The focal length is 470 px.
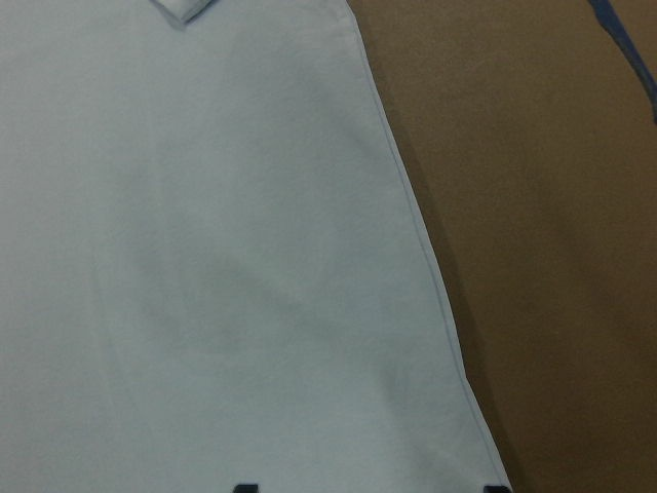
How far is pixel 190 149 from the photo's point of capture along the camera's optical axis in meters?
0.304

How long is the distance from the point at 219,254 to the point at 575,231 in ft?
0.636

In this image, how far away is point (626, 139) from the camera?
24.4 centimetres

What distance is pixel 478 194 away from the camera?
255 mm

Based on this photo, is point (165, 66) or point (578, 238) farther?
point (165, 66)

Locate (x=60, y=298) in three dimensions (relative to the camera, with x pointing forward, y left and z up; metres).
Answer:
(0.297, 0.169, -0.034)

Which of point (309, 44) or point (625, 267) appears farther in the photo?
point (309, 44)

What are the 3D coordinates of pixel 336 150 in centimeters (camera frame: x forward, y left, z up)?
(28.1, -0.4, 5.6)

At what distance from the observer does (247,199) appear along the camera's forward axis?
286 millimetres

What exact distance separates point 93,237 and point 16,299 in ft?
0.212

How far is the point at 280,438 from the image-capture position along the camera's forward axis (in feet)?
0.810

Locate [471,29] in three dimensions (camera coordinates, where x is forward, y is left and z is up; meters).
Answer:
(0.280, -0.084, 0.128)

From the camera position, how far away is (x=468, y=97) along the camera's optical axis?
270 millimetres

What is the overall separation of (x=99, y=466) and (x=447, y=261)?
22.4 centimetres

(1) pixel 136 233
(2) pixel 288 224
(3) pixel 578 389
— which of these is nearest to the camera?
(3) pixel 578 389

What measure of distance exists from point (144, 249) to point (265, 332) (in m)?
0.096

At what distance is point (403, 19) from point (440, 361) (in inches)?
8.10

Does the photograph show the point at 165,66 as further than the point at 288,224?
Yes

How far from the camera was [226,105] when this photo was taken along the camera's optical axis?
0.308 meters

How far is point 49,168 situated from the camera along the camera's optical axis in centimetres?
32.4

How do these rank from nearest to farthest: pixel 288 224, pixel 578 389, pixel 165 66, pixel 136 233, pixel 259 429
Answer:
pixel 578 389, pixel 259 429, pixel 288 224, pixel 136 233, pixel 165 66

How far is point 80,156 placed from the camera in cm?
32.1

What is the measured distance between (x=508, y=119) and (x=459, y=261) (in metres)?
0.085
